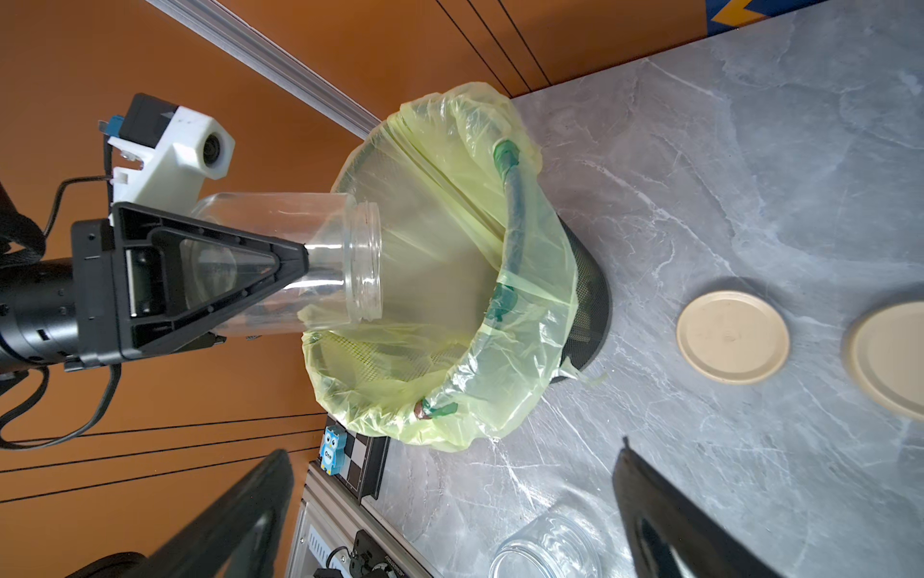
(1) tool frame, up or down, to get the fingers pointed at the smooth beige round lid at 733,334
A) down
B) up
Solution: A
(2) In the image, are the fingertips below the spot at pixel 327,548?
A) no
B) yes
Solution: A
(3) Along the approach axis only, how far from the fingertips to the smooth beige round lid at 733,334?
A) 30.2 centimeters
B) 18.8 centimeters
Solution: B
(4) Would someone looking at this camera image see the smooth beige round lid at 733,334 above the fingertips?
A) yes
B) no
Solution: A
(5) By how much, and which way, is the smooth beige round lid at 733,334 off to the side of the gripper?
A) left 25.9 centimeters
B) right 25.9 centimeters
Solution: B
